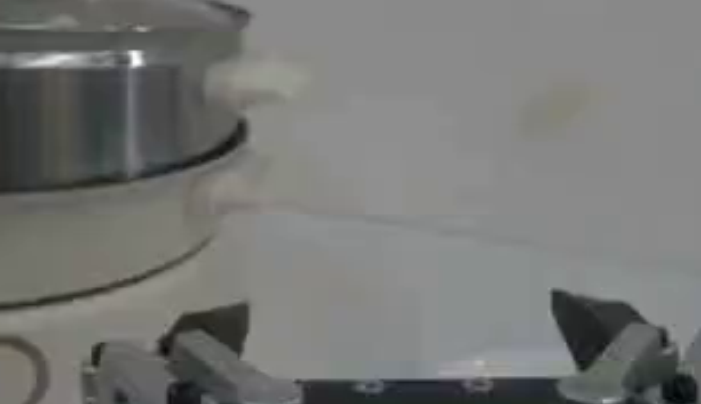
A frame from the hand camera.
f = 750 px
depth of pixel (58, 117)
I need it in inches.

13.0 in

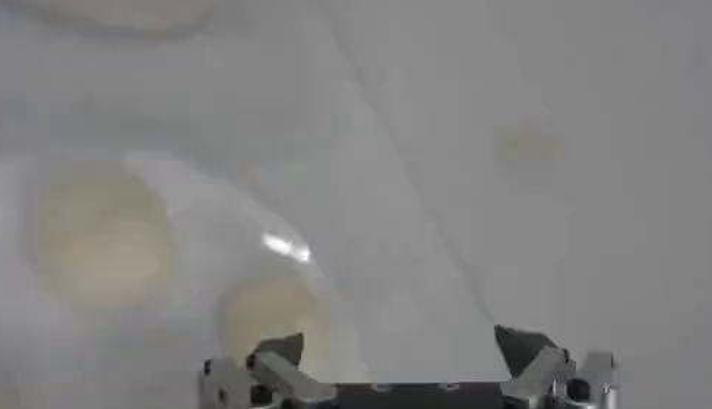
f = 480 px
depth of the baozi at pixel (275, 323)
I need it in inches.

14.0 in

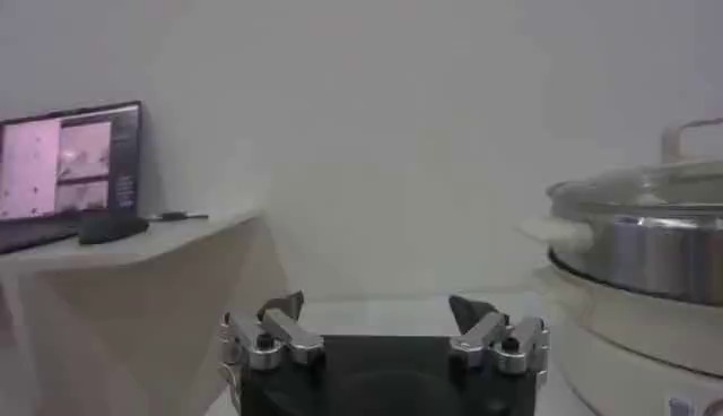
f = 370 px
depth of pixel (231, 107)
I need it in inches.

30.0 in

